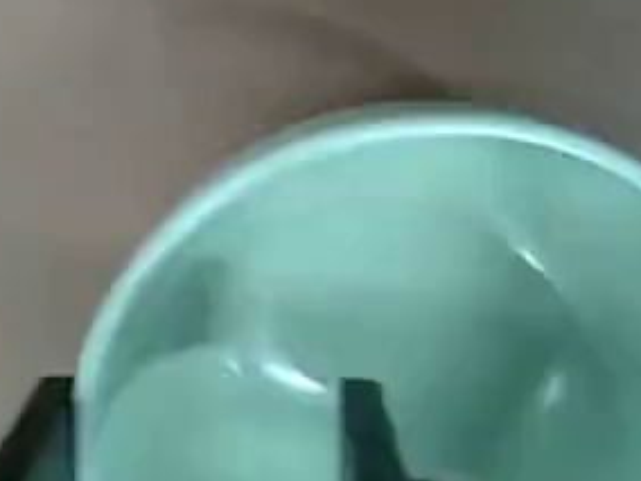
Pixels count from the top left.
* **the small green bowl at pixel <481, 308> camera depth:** 18.7 centimetres
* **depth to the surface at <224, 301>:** 18.3 centimetres
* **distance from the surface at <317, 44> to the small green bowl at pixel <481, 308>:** 6.4 centimetres
